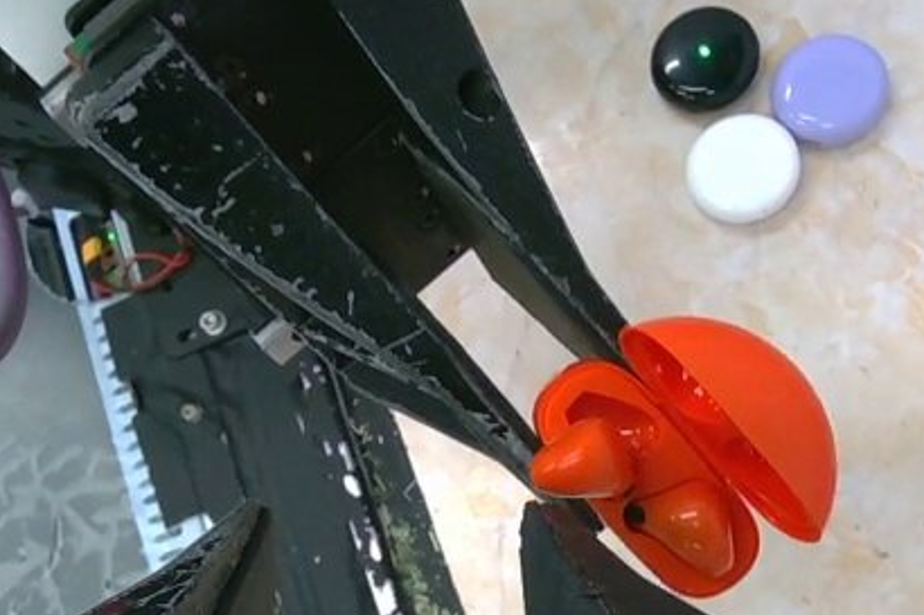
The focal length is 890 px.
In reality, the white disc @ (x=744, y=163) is 4.7 centimeters wide.
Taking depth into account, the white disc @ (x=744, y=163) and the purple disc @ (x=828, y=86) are 4.8 centimeters apart.
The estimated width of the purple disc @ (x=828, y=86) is 4.9 centimeters.
